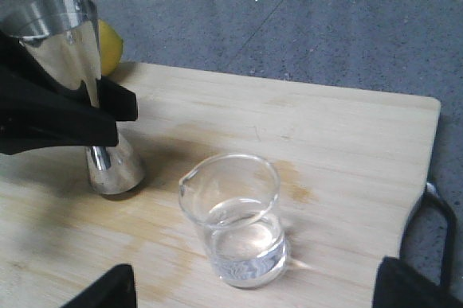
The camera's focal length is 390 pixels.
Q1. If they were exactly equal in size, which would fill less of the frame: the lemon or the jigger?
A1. the lemon

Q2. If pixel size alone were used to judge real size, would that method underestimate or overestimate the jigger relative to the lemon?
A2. overestimate

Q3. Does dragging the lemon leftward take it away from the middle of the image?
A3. yes

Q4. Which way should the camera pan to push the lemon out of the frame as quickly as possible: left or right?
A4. right

